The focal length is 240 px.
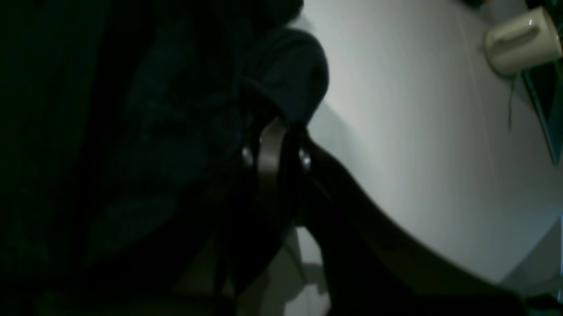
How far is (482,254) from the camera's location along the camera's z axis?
1.045 ft

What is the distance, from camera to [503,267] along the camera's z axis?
0.34 meters

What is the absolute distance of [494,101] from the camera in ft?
1.31

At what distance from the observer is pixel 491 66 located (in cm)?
41.3

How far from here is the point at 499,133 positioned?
1.277ft
